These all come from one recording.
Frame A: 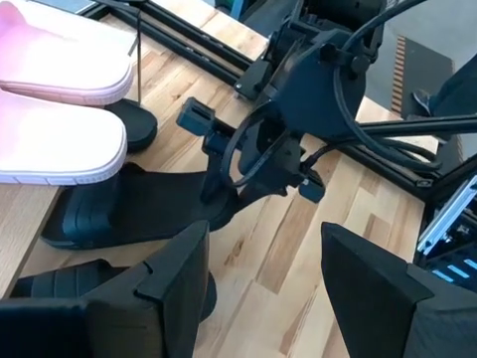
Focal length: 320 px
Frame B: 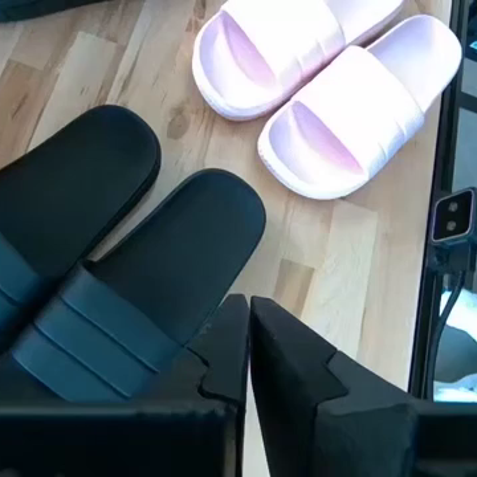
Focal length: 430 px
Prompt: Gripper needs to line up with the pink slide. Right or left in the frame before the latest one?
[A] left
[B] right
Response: A

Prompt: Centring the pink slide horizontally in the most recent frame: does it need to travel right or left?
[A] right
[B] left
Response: B

